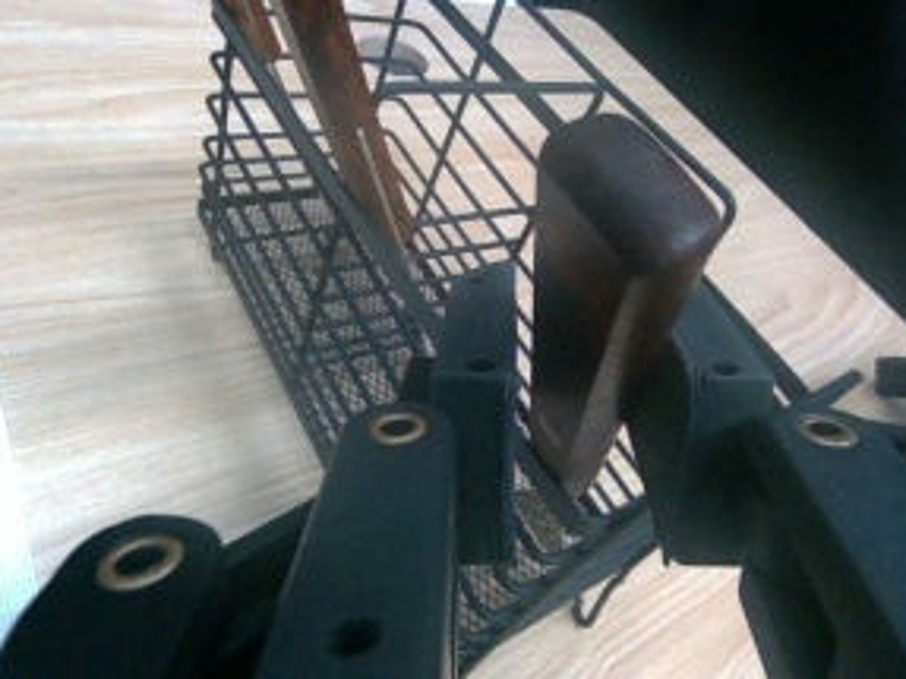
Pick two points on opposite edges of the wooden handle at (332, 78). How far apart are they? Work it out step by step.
Real size ≈ 1.2 cm
Endpoints: (306, 90), (361, 67)
Size in pixels = √((361 - 306)² + (90 - 67)²) = 60 px
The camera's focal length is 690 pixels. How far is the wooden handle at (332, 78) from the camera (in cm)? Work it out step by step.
Depth = focal length × real size / size in pixels = 690 × 1.2 / 60 = 13.8 cm
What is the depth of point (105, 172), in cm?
30.5
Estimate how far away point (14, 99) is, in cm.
31.4
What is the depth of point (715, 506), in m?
0.079
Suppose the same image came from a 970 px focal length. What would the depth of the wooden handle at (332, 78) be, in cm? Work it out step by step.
Depth = focal length × real size / size in pixels = 970 × 1.2 / 60 = 19.4 cm
